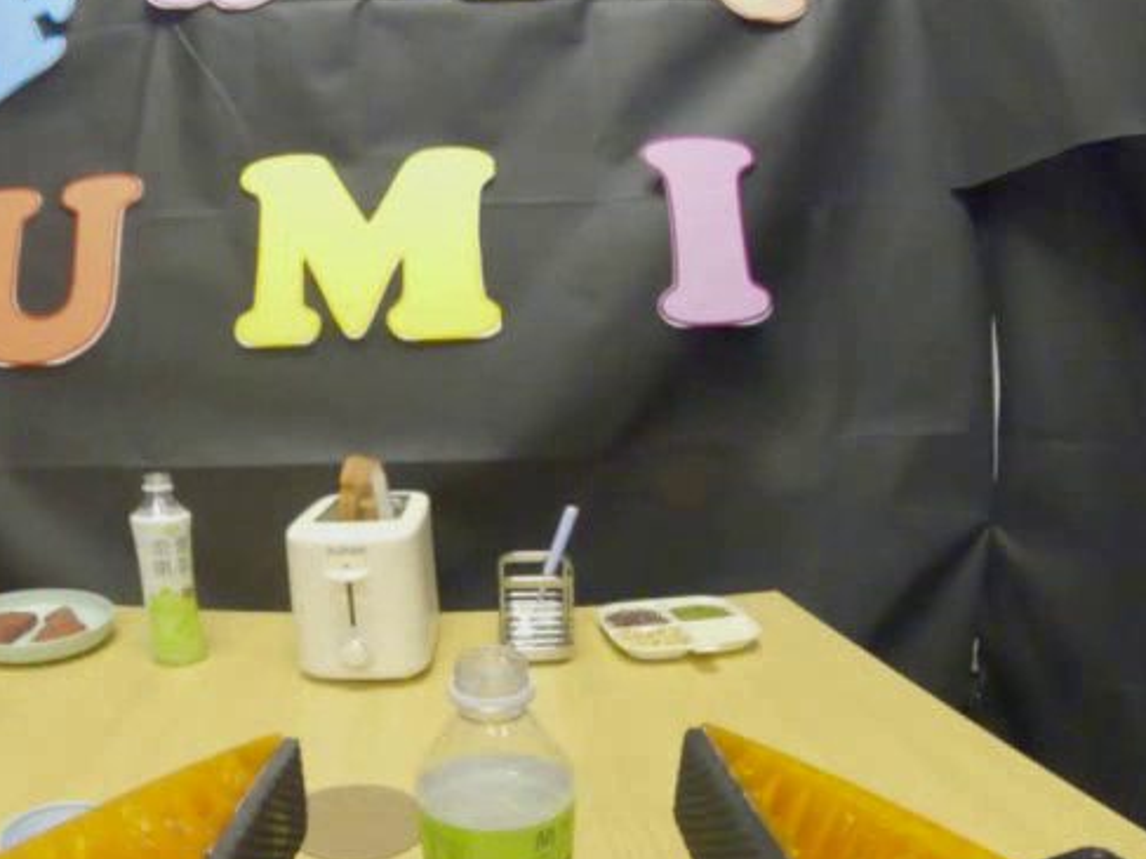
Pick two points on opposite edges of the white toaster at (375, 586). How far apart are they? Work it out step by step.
Physical size ≈ 12.8 cm
Endpoints: (291, 589), (437, 584)
Apparent size = √((437 − 291)² + (589 − 584)²) = 146 px
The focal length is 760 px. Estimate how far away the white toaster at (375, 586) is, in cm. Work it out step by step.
Depth = focal length × physical size / apparent size = 760 × 12.8 / 146 = 66.6 cm
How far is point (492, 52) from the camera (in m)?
0.938
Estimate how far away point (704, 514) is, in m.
0.952
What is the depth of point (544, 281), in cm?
93.8
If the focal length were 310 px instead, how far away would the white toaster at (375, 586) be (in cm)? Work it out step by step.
Depth = focal length × physical size / apparent size = 310 × 12.8 / 146 = 27.2 cm
